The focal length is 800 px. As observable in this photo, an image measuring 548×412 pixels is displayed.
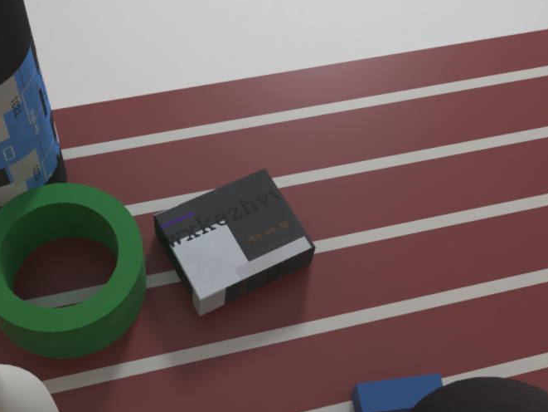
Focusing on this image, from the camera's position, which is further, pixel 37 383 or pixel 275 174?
pixel 275 174

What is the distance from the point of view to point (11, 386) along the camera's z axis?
1.108 feet

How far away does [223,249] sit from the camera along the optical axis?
21.40 inches

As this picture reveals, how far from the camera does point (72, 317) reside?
488mm

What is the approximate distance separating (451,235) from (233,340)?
0.183 meters

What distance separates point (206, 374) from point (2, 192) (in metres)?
0.180

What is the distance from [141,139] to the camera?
2.022 ft

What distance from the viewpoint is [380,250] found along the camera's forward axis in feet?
1.922

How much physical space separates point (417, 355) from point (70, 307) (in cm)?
23.5

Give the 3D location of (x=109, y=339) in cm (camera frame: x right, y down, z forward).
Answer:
(-10.9, 8.8, 52.4)

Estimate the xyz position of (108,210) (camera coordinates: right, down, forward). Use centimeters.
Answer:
(-11.1, 0.3, 52.8)

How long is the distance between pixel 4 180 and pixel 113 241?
0.083 meters

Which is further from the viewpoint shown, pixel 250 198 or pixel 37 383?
pixel 250 198

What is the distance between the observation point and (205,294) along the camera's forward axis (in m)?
0.526

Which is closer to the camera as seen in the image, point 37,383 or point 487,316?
point 37,383

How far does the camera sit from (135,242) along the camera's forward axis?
0.518 m

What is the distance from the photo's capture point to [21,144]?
0.491 metres
